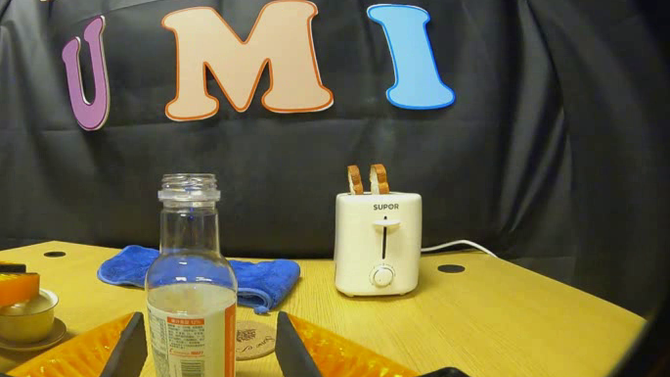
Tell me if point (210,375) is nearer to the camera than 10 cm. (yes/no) No.
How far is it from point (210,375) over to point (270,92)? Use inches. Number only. 24.2
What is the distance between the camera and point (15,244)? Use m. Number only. 0.576
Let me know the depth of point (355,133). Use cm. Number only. 66.9
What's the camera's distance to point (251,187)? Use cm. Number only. 65.5
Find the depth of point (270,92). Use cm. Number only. 64.4
